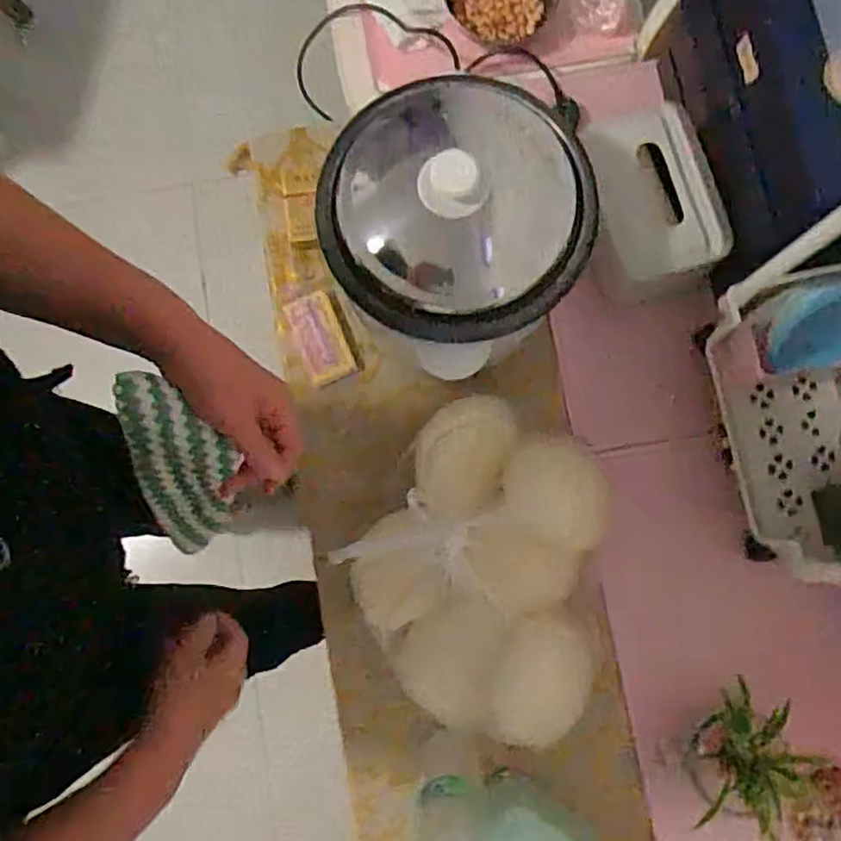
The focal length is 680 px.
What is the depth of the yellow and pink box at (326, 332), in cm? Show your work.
Endpoints: (301, 295), (334, 383)
Real size ≈ 10.6 cm
Size in the image = √((334 − 301)² + (383 − 295)²) = 94 px
Distance from the camera = focal length × real size / size in the image = 680 × 10.6 / 94 = 76.7 cm
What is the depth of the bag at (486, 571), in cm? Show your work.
Endpoints: (490, 394), (492, 739)
Real size ≈ 34.2 cm
Size in the image = √((492 − 490)² + (739 − 394)²) = 345 px
Distance from the camera = focal length × real size / size in the image = 680 × 34.2 / 345 = 67.4 cm
